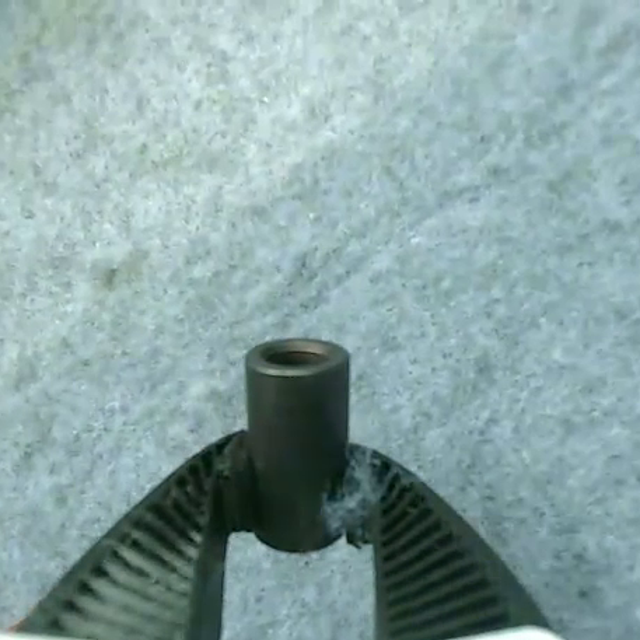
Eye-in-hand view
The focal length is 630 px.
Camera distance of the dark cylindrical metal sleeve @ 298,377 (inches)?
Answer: 4.0 inches.
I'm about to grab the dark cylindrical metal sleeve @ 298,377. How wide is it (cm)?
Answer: 1.7 centimeters.
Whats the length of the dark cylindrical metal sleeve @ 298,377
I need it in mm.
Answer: 38 millimeters.
